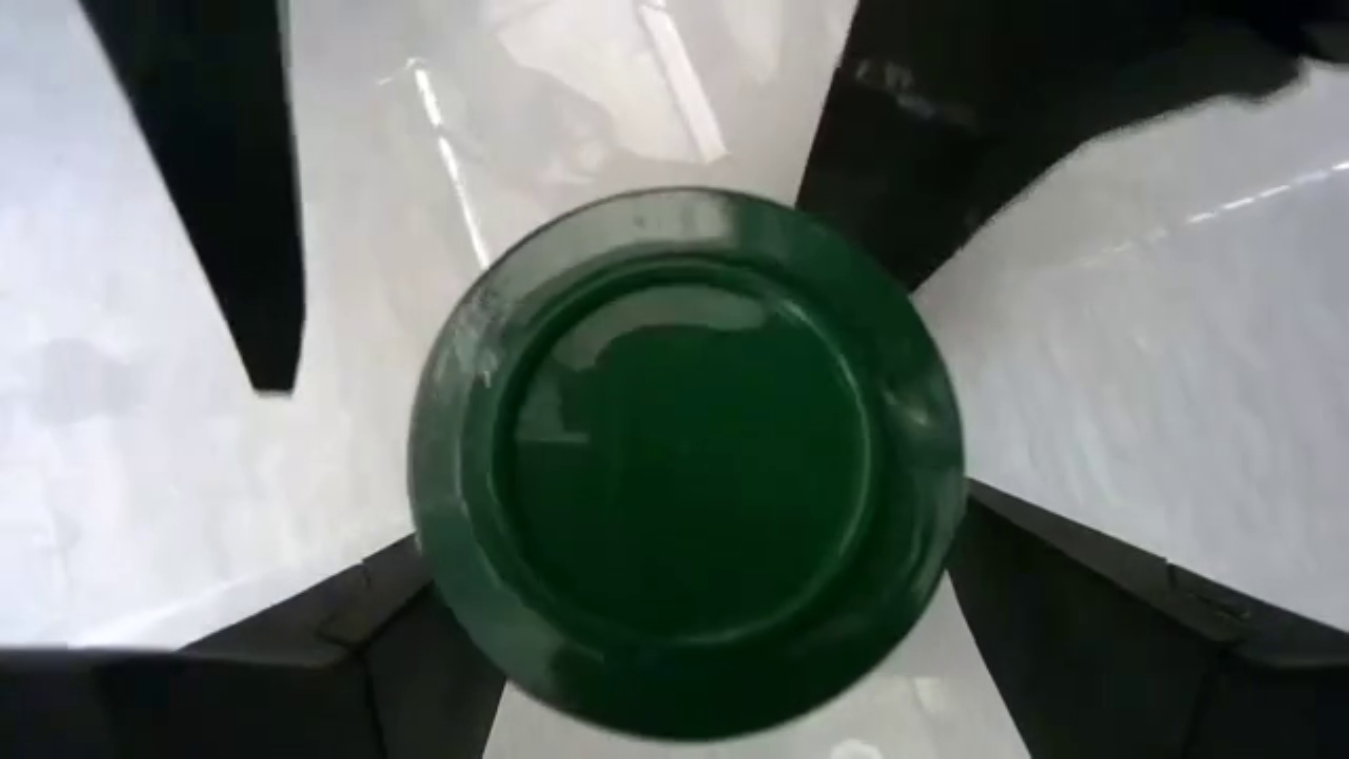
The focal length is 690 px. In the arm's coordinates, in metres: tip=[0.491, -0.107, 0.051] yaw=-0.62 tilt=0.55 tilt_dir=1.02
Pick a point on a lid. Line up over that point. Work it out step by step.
Lid: at (686, 456)
Going straight down, the gripper lands at: (743, 505)
Offset right in the image ≈ -0.007 m
Offset up in the image ≈ 0.003 m
Image right, in the arm's axes = (cos(yaw), sin(yaw)) = (cos(-0.62), sin(-0.62)) = (0.814, -0.581)
Image up, in the arm's axes = (-sin(yaw), cos(yaw)) = (0.581, 0.814)
Move = offset right · image right + offset up · image up = -0.007 · (0.814, -0.581) + 0.003 · (0.581, 0.814) = (-0.004, 0.007) m
Goal = tip + move = (0.491, -0.107) + (-0.004, 0.007) = (0.487, -0.100) m
Distance to move = √((-0.004)² + 0.007²) = 0.008 m
Lined up to begin with (within 0.02 m)? 0.008 < 0.02, so yes
